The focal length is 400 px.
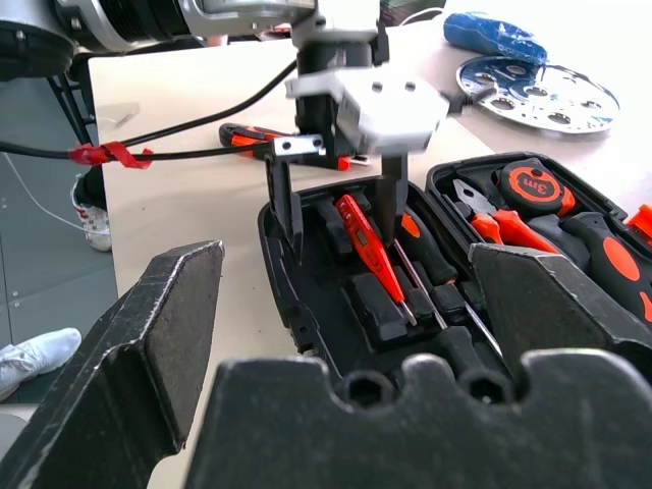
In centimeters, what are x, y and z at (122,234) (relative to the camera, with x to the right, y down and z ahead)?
(-16.2, -0.6, 32.5)

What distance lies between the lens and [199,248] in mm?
89

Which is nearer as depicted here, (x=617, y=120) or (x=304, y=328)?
(x=304, y=328)

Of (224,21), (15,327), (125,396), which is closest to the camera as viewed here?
(125,396)

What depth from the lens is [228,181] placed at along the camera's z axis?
0.372 m

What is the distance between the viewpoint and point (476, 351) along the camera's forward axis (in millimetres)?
242

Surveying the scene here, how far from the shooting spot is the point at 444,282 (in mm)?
272

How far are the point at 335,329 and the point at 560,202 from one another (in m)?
0.219

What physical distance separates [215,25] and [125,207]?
0.184 metres

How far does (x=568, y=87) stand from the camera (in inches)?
19.91

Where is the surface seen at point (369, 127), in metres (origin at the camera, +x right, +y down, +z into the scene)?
(0.021, -0.052, 0.182)

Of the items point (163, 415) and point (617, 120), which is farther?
point (617, 120)

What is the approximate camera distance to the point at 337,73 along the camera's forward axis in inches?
8.29

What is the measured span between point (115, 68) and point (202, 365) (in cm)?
55.3

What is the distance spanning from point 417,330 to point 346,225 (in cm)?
9.4

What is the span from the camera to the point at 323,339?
24.8 centimetres

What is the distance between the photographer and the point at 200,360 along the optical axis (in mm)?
81

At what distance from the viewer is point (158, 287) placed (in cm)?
6.8

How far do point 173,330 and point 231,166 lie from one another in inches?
13.31

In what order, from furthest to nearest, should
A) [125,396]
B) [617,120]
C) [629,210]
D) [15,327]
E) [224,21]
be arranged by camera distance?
[15,327] → [617,120] → [629,210] → [224,21] → [125,396]

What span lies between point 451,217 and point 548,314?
24.5 centimetres

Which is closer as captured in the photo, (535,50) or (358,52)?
(358,52)

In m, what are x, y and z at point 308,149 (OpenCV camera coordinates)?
(-0.009, -0.055, 0.240)
